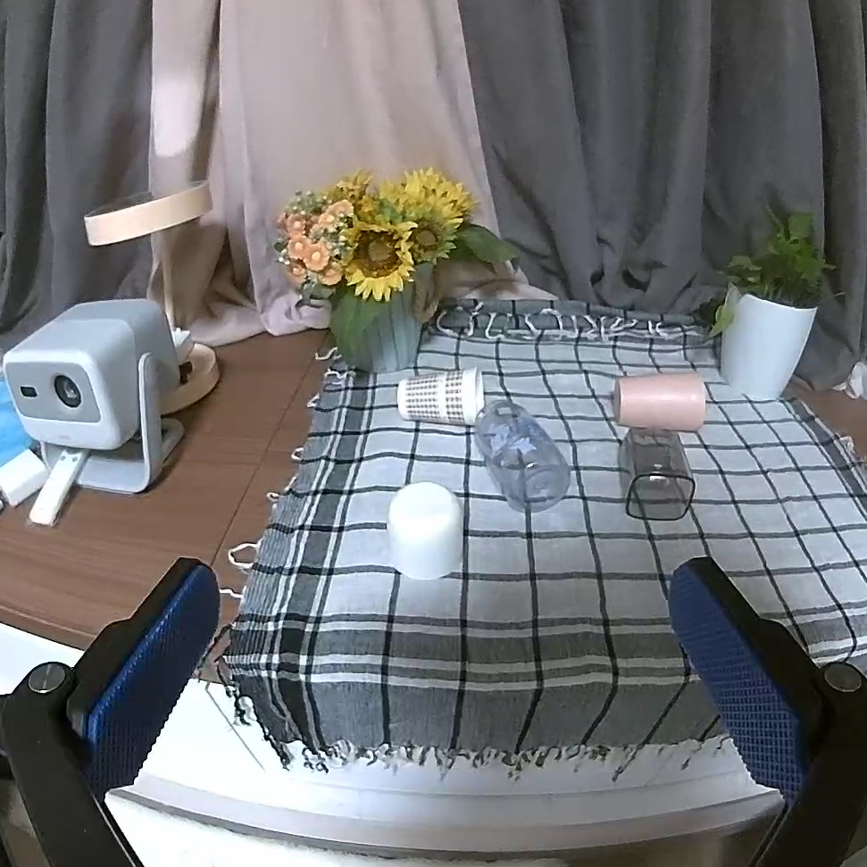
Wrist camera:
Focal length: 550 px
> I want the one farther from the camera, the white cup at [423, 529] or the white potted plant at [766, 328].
The white potted plant.
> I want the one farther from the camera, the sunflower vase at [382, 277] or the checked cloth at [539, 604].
The sunflower vase.
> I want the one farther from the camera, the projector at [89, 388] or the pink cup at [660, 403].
The pink cup.
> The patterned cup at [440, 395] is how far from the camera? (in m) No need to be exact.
About 0.62 metres.
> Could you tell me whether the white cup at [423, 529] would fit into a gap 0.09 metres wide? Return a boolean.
True
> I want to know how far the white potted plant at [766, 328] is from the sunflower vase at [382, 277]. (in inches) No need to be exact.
About 20 inches.
